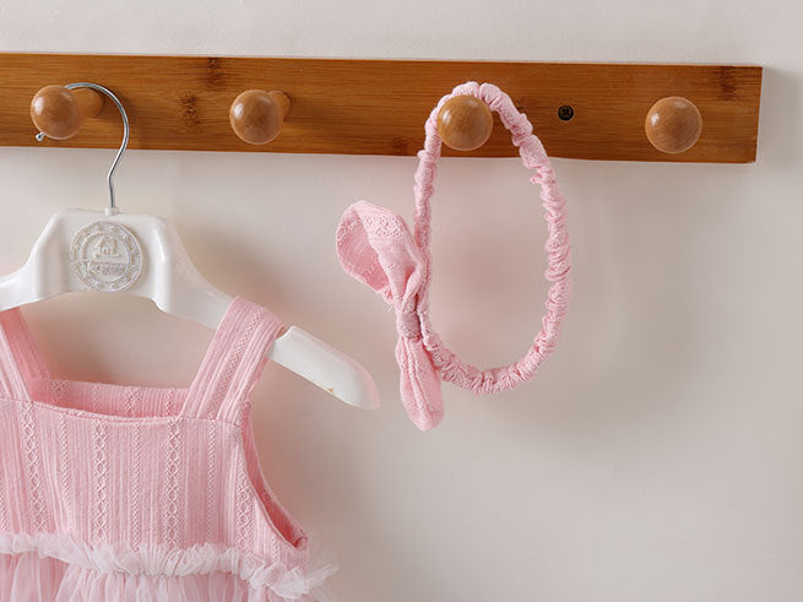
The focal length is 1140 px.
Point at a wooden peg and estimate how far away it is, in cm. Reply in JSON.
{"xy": [63, 109], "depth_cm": 57.2}
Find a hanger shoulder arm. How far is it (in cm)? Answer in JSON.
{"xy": [325, 368], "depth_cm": 61.8}
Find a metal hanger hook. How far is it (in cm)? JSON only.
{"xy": [124, 136], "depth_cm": 63.0}
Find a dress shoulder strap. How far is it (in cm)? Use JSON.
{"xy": [233, 362], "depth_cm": 62.8}
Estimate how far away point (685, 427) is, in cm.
66.5
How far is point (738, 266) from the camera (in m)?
0.647
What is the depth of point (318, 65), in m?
0.621
